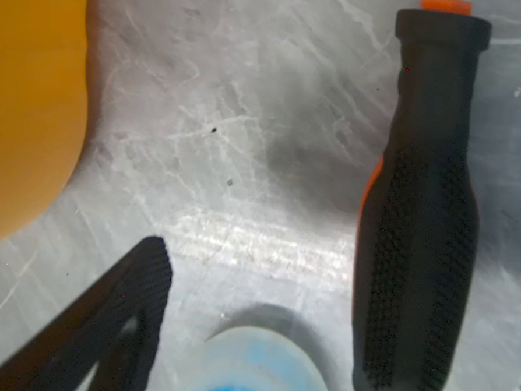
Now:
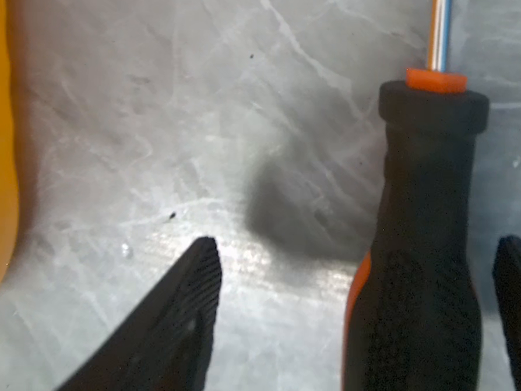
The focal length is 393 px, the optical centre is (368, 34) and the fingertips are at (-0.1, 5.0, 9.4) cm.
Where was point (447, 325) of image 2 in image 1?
[447, 207]
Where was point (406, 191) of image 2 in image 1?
[415, 98]
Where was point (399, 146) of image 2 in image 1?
[411, 61]
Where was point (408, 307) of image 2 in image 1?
[414, 189]
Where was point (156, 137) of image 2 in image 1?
[203, 61]
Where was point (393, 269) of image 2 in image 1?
[402, 160]
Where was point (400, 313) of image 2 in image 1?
[406, 193]
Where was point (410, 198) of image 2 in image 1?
[418, 103]
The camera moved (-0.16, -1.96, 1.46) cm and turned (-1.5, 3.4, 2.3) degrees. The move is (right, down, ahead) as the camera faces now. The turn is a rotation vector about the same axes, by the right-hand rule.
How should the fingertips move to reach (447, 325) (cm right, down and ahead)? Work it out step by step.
In image 1: (447, 207)
Lens distortion: small
Without the rotation = (447, 207) rotated by (1.5, -3.4, -2.3) degrees = (429, 190)
Disparity in y = 190 - 325 = -135 px
Pixels from centre = 190 - 34 = 156 px
Depth = (focal length * move down - pixels from centre * move ahead) / disparity = (393 * (-1.96) - 156 * 1.46) / (-135) = (-770.28 - 227.76) / (-135) = -998.04 / (-135) = 7.4 cm
Right of the camera ~ 1.5 cm
Down from the camera ~ 5.1 cm
From the fingertips = (right, down, depth) - fingertips = (1.5, 5.1, 7.4) - (-0.1, 5.0, 9.4) = (1.6, 0.1, -2.0) cm
Would closing now pinch that exact spot? yes
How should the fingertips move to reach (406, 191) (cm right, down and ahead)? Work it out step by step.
In image 1: (415, 98)
Lens distortion: small
Without the rotation = (415, 98) rotated by (1.5, -3.4, -2.3) degrees = (394, 86)
Disparity in y = 86 - 191 = -105 px
Pixels from centre = 86 - 34 = 52 px
Depth = (focal length * move down - pixels from centre * move ahead) / disparity = (393 * (-1.96) - 52 * 1.46) / (-105) = (-770.28 - 75.92) / (-105) = -846.2 / (-105) = 8.1 cm
Right of the camera ~ 0.8 cm
Down from the camera ~ 3.0 cm
From the fingertips = (right, down, depth) - fingertips = (0.8, 3.0, 8.1) - (-0.1, 5.0, 9.4) = (0.9, -2.0, -1.3) cm
Would closing now pinch that exact spot? no
